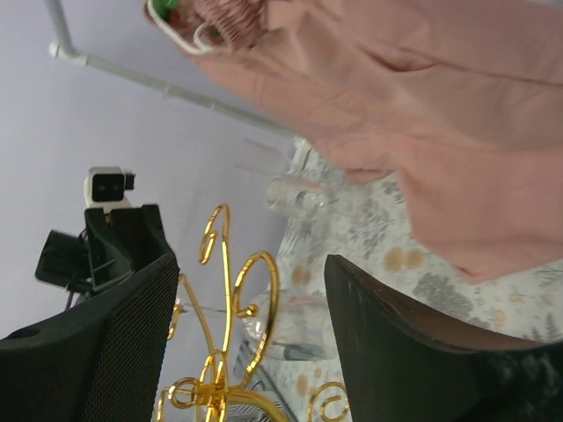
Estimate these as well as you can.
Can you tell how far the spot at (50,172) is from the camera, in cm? around 75.1 cm
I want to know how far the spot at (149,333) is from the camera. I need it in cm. around 10.6 cm
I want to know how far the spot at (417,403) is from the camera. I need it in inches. around 2.7 in
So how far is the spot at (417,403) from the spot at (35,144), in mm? around 862 mm
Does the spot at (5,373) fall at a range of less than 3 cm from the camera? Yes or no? no
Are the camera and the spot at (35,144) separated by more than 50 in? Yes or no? no
